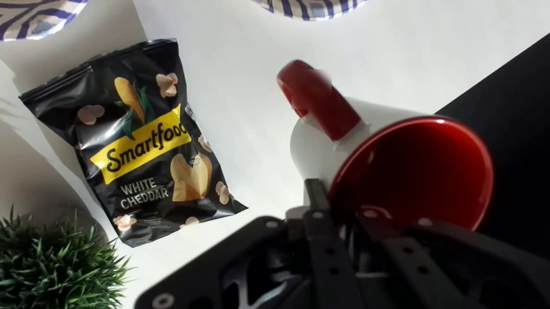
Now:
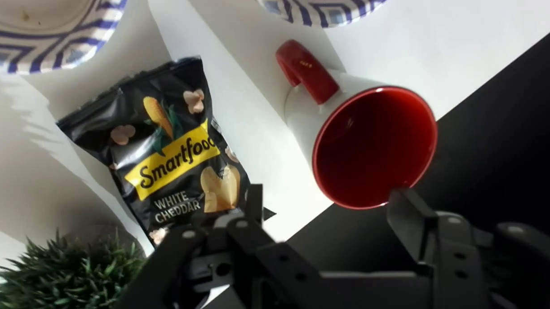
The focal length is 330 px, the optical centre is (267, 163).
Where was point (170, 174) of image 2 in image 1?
[139, 158]
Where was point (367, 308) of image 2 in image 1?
on the gripper
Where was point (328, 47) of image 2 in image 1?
[309, 43]
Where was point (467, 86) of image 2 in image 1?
[448, 94]
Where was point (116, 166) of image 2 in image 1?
[81, 147]
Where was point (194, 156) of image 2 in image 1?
[164, 142]
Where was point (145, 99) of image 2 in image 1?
[117, 79]
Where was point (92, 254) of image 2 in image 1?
[47, 236]
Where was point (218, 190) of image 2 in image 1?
[187, 179]
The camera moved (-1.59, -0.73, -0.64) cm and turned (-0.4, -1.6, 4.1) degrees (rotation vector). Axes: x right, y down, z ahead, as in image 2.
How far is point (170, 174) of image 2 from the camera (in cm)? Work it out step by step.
In image 1: (139, 158)
Lens distortion: small
Without the rotation = (139, 158) rotated by (0.4, 1.6, -4.1) degrees = (149, 165)
Parallax in x = 149 - 170 = -21 px
Pixels from centre = 149 - 267 = -118 px
Depth = (focal length * move right - pixels from centre * move ahead) / parallax = (330 * (-1.59) - (-118) * (-0.64)) / (-21) = (-524.7 - 75.52) / (-21) = -600.22 / (-21) = 28.6 cm
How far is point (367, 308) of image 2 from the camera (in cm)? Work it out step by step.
In image 1: it moves with the camera, so can't triangulate
Depth ~ 8.4 cm
